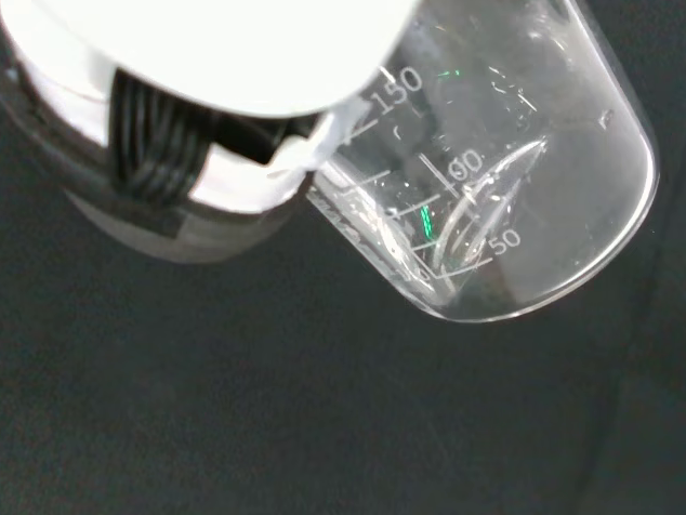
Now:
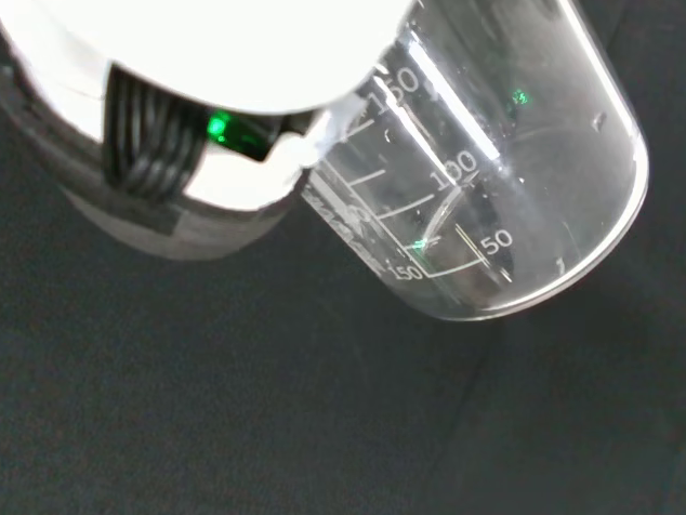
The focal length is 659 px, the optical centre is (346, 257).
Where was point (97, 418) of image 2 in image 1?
[153, 477]
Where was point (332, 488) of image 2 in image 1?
out of view
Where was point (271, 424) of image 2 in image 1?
[350, 492]
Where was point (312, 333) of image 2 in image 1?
[390, 385]
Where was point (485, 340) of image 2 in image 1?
[610, 396]
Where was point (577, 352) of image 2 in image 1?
out of view
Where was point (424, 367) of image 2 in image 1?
[535, 428]
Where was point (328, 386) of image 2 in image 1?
[415, 448]
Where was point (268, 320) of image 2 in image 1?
[338, 370]
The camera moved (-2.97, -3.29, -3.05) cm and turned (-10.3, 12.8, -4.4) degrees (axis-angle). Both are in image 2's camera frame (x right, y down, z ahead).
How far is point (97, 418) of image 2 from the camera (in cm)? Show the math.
Match in image 1: (153, 477)
Lens distortion: small
Corrected for the turn = (153, 477) rotated by (10.3, -12.8, 4.4) degrees = (-22, 344)
Shift in x = -22 - 97 = -119 px
Pixels from centre = -22 - 346 = -368 px
Depth = (focal length · move right - pixels from centre · move ahead) / shift = (659 · (-2.97) - (-368) · (-3.05)) / (-119) = (-1957.23 - 1122.4) / (-119) = -3079.63 / (-119) = 25.9 cm
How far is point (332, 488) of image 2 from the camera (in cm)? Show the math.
Match in image 1: out of view, so can't triangulate
Depth ≈ 32.2 cm
